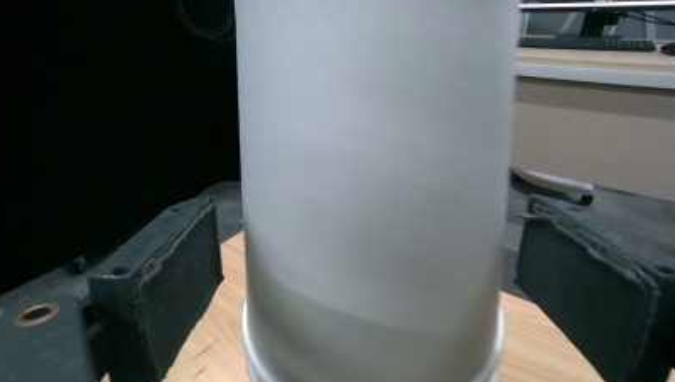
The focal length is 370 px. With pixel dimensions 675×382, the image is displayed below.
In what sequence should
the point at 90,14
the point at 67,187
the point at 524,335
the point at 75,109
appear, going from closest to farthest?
the point at 524,335, the point at 90,14, the point at 75,109, the point at 67,187

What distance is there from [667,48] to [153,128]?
5.978ft

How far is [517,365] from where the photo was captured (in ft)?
1.26

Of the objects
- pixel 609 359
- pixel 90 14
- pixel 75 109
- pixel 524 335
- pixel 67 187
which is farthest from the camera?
pixel 67 187

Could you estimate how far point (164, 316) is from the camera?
0.231ft

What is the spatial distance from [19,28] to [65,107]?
26.7cm

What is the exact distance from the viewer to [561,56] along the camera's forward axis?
1.29 m

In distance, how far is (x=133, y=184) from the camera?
1558 millimetres

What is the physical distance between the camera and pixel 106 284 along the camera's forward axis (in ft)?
0.20

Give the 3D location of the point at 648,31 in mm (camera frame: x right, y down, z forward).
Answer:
(1257, -646, 1480)

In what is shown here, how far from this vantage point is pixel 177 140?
1.59 m

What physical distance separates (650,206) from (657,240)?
0.30m

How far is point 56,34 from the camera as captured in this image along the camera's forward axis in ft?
3.44

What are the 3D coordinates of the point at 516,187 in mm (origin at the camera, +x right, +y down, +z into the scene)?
(927, -18, 1912)

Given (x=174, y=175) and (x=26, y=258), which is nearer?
(x=26, y=258)

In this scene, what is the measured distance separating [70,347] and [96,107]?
1476 mm

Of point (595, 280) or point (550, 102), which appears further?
point (550, 102)

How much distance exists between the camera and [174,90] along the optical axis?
4.743ft

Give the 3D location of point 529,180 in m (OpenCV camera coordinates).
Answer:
(0.969, -0.052, 1.855)

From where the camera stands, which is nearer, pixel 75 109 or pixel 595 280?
pixel 595 280

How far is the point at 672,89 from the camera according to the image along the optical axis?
1054 millimetres

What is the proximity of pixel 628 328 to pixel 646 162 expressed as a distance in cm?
145.2

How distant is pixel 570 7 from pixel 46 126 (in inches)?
76.63
